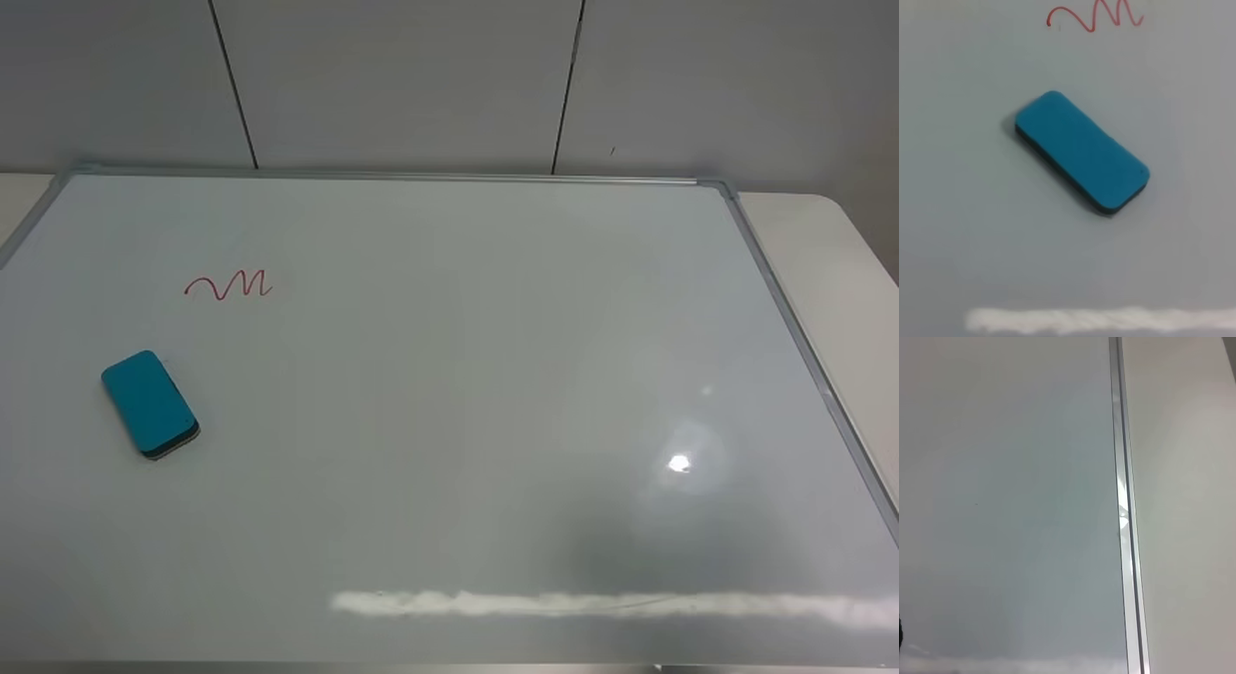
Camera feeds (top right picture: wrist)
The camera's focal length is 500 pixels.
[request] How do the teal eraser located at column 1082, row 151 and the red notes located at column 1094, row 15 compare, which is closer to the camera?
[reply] The teal eraser.
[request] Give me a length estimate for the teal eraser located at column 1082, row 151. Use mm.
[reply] 110 millimetres.
